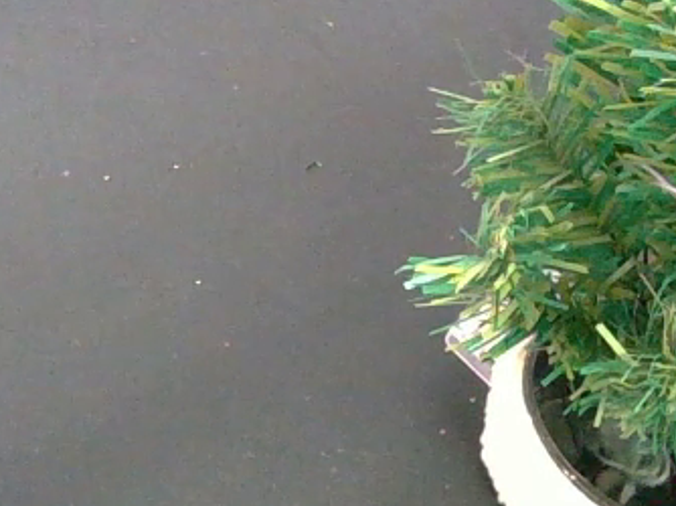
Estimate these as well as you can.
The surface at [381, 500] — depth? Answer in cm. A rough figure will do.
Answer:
The camera sees the surface at [381, 500] at a depth of 32 cm.
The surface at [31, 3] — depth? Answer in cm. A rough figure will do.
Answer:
The camera sees the surface at [31, 3] at a depth of 48 cm.
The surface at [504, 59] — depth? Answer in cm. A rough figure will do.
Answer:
The camera sees the surface at [504, 59] at a depth of 51 cm.
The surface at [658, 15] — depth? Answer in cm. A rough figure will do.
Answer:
The camera sees the surface at [658, 15] at a depth of 17 cm.
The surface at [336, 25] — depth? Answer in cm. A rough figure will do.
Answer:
The camera sees the surface at [336, 25] at a depth of 51 cm.
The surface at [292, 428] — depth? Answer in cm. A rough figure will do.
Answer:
The camera sees the surface at [292, 428] at a depth of 33 cm.
